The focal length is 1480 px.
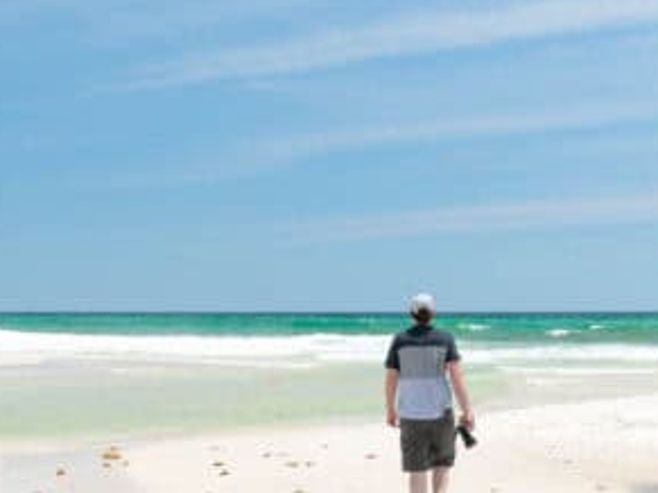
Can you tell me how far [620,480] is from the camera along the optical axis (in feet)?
49.9

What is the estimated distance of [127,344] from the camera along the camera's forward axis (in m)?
72.0

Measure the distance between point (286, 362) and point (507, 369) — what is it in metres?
9.39

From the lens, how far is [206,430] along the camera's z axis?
2148cm

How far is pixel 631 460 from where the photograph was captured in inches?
663

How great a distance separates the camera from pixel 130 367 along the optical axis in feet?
149

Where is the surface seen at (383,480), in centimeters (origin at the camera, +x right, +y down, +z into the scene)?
(55, 236, 1496)

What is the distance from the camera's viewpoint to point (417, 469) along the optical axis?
11.1 meters

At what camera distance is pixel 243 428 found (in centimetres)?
2181

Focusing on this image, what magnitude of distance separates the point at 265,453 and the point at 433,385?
22.8 feet

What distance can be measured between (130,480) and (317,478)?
190 centimetres

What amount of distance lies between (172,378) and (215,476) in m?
23.2

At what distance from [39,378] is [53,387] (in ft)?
15.2

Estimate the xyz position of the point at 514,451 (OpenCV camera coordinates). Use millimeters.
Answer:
(2250, 2486, 17872)

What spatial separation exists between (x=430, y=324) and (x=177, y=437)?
964 centimetres

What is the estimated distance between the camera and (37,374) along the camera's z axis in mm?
40554

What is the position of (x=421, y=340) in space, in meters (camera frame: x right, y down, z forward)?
(0.69, 0.70, 10.99)

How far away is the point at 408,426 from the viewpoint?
11.1 meters
